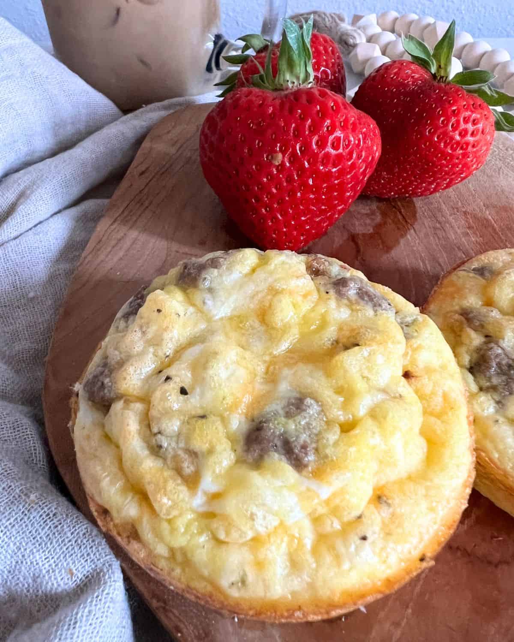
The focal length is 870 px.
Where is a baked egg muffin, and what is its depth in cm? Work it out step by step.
Pixel: (274, 435)
Opposite edges: (85, 374), (467, 496)
Size in pixels = √((467 − 85)² + (496 − 374)²) = 401 px
Physical size ≈ 7.4 cm
Depth = focal length × physical size ÷ size in pixels = 870 × 7.4 ÷ 401 = 16.1 cm
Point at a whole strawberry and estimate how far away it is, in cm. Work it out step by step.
Pixel: (286, 151)
Opposite edges: (281, 248), (294, 24)
Size in pixels = √((294 − 281)² + (248 − 24)²) = 224 px
Physical size ≈ 5.2 cm
Depth = focal length × physical size ÷ size in pixels = 870 × 5.2 ÷ 224 = 20.2 cm
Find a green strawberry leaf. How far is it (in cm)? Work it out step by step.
Pixel: (295, 56)
Opposite edges: (291, 87), (297, 25)
Size in pixels = √((297 − 291)² + (87 − 25)²) = 62 px
Physical size ≈ 1.4 cm
Depth = focal length × physical size ÷ size in pixels = 870 × 1.4 ÷ 62 = 19.6 cm
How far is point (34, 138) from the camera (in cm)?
25.1
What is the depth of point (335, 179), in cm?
20.3
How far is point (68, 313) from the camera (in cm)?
20.5
